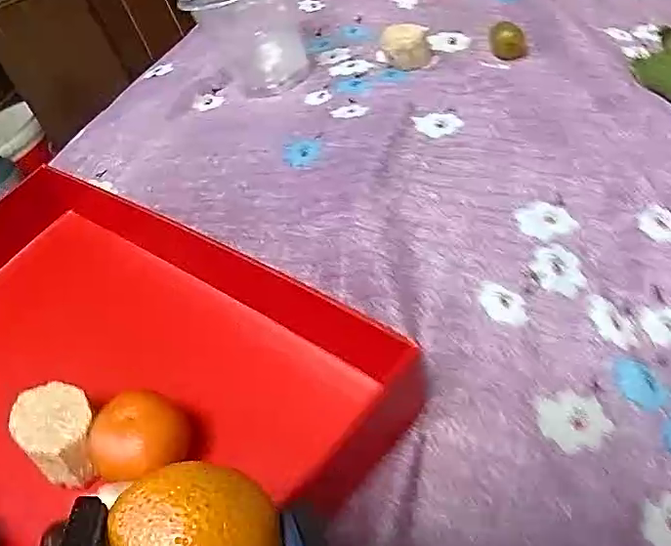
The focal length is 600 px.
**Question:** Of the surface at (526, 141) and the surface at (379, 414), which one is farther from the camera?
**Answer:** The surface at (526, 141)

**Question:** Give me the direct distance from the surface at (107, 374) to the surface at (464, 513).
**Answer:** About 0.148 meters

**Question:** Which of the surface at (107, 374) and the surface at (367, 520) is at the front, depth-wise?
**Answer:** The surface at (367, 520)

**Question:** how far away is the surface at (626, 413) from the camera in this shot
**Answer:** About 0.177 meters

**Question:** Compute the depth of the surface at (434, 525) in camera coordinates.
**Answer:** About 0.165 meters

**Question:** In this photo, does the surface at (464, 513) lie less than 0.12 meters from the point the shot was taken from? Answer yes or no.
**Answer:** No

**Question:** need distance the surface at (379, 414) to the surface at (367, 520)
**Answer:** About 0.033 meters

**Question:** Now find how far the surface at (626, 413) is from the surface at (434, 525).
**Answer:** About 0.074 meters

